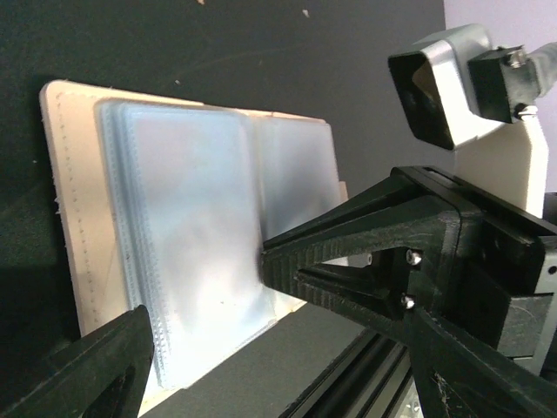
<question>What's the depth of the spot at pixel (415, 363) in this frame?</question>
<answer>Looks like 0.092 meters.</answer>
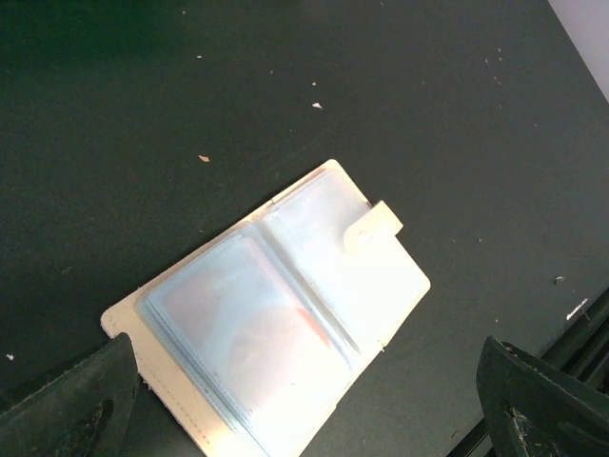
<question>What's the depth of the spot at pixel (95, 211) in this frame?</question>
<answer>Looks like 0.167 meters.</answer>
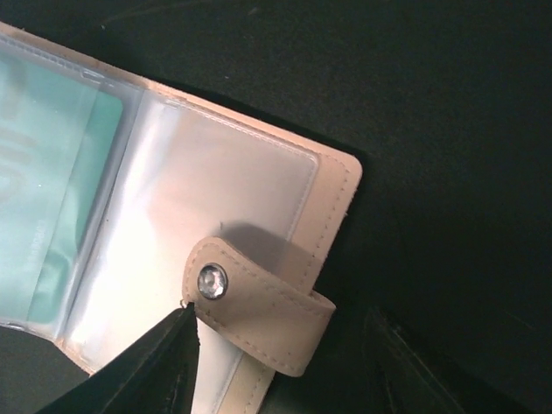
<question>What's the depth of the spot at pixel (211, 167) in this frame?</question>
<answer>Looks like 0.106 meters.</answer>
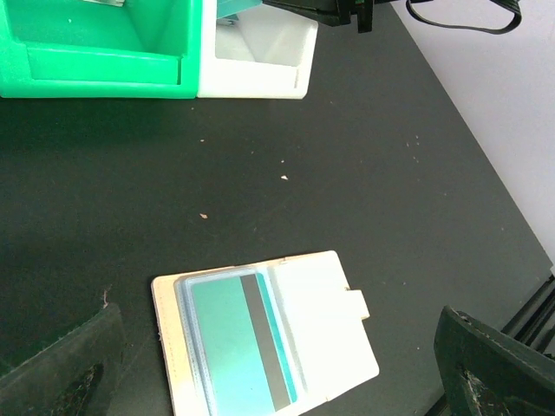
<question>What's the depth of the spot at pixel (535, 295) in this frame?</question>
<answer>Looks like 0.485 meters.</answer>
